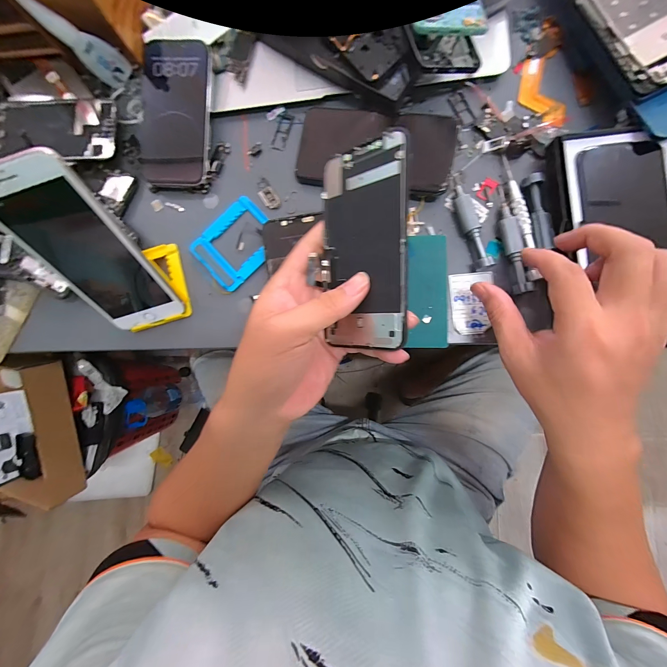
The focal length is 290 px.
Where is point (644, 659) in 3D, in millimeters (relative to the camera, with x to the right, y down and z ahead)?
(224, 234, 209)

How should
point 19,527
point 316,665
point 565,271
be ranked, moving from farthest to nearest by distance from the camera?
point 19,527
point 565,271
point 316,665

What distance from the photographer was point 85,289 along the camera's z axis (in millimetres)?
269

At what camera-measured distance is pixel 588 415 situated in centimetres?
20.4

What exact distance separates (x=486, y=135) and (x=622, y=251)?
180 millimetres

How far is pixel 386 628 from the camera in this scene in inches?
7.15

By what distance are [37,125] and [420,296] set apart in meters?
0.413

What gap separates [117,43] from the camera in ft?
1.004

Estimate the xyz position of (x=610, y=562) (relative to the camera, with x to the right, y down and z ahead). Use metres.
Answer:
(0.238, 0.197, 0.250)

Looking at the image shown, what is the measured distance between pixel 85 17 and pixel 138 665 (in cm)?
52.3

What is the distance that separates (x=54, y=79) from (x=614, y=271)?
552 millimetres

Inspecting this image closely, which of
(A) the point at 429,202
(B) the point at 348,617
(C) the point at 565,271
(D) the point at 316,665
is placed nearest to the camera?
(D) the point at 316,665

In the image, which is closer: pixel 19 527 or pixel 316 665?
pixel 316 665

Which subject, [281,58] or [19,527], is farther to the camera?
[19,527]

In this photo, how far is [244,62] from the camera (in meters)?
0.309

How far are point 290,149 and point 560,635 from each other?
0.453 metres

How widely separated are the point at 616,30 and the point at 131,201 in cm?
49.0

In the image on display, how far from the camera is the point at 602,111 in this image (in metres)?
0.283

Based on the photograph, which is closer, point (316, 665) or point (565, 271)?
point (316, 665)

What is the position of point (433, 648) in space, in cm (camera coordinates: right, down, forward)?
(5.9, 18.5, 17.1)

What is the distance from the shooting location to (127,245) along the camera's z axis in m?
0.244

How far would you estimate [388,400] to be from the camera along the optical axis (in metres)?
0.971

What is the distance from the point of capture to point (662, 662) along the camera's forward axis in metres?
0.210
